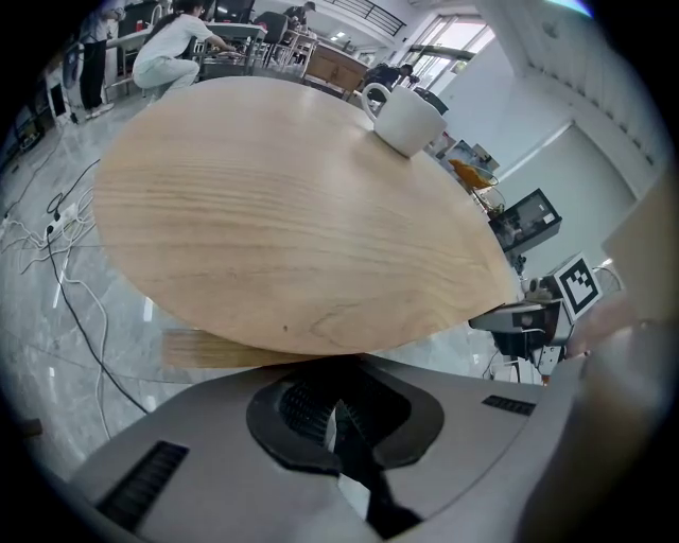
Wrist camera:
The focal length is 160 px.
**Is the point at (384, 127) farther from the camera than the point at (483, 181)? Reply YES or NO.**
NO

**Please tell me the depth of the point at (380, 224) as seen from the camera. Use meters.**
0.106

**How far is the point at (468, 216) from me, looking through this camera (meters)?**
0.307

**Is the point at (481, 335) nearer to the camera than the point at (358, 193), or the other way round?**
point at (358, 193)

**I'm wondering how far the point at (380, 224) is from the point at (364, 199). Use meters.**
0.023

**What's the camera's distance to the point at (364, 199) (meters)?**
0.110

